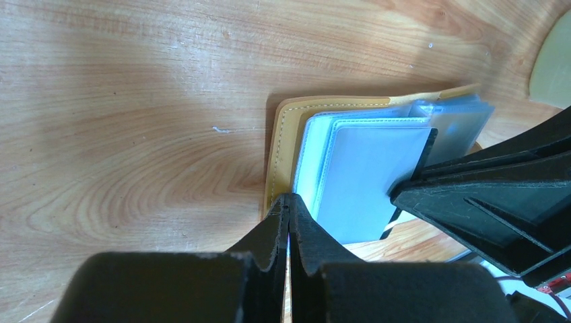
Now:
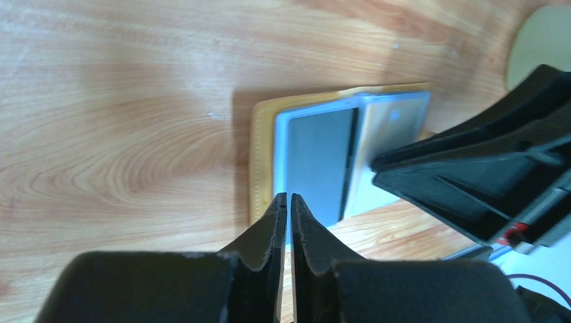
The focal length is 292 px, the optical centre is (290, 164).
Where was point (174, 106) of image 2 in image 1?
[169, 120]
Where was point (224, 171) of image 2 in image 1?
[230, 195]
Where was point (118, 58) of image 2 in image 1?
[89, 56]
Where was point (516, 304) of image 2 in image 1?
on the gripper
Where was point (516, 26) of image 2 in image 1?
[549, 24]
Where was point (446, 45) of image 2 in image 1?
[481, 45]
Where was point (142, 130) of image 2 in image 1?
[125, 152]
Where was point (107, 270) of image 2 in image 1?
on the gripper
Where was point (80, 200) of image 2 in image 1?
[40, 243]
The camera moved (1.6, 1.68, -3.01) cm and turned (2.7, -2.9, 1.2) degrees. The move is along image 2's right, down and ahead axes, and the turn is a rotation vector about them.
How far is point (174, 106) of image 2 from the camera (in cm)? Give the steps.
Match in image 1: (169, 120)
Lens distortion: small
With the camera's turn undone = (169, 120) rotated by (-2.7, 2.9, -1.2) degrees = (186, 137)
Shift in y = 137 - 106 = 31 px
Pixels from centre = 137 - 164 = -27 px
Depth = (focal length * move down - pixels from centre * move ahead) / shift = (292 * 1.68 - (-27) * (-3.01)) / 31 = (490.56 - 81.27) / 31 = 409.29 / 31 = 13.2 cm
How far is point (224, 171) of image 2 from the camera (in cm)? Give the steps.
Match in image 1: (230, 195)
Lens distortion: small
With the camera's turn undone = (230, 195) rotated by (-2.7, 2.9, -1.2) degrees = (246, 210)
Shift in y = 210 - 171 = 39 px
Pixels from centre = 210 - 164 = 46 px
Depth = (focal length * move down - pixels from centre * move ahead) / shift = (292 * 1.68 - 46 * (-3.01)) / 39 = (490.56 - (-138.46)) / 39 = 629.02 / 39 = 16.1 cm
